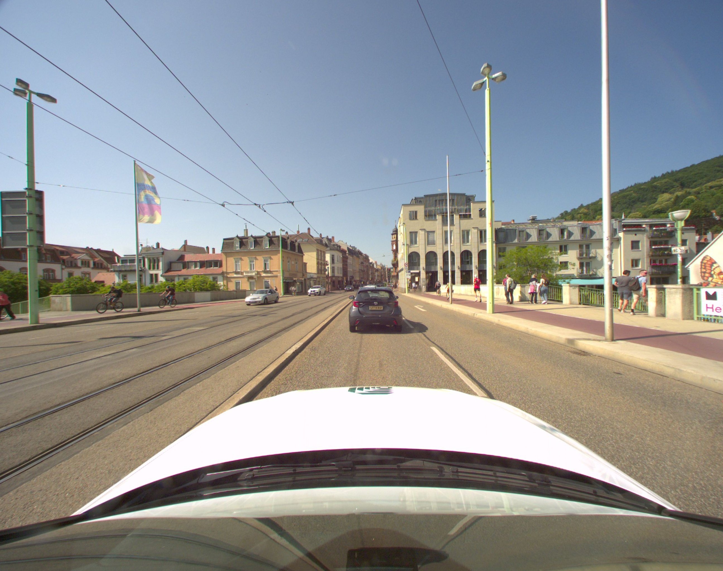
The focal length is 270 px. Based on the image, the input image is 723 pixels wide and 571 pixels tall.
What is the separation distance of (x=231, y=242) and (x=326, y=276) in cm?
2952

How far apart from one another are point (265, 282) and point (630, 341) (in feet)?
159

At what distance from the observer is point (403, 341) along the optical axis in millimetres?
7466

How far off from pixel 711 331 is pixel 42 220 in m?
24.8

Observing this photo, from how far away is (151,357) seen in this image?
5790 millimetres

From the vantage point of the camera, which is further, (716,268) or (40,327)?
(716,268)

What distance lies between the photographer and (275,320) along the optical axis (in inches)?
464

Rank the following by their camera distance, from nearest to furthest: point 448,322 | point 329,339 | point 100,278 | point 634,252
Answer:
1. point 329,339
2. point 448,322
3. point 634,252
4. point 100,278

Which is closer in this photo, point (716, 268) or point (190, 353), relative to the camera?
point (190, 353)

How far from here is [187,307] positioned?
2248 cm

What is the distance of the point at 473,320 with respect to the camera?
1128 centimetres

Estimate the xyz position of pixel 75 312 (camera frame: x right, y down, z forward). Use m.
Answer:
(-19.27, 1.84, 17.91)

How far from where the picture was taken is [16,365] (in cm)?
543

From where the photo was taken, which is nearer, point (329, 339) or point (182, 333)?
point (329, 339)

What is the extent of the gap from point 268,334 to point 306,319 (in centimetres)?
361

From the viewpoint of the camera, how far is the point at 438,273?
44.6m

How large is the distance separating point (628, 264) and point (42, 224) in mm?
61830

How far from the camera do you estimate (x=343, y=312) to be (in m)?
14.9

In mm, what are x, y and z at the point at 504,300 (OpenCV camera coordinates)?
(9390, 1149, 18368)

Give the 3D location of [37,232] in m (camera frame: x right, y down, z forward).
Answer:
(-15.24, -2.33, 12.52)

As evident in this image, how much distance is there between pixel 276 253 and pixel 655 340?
157 feet

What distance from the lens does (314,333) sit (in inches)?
320

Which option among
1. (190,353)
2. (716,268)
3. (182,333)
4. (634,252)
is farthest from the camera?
(634,252)
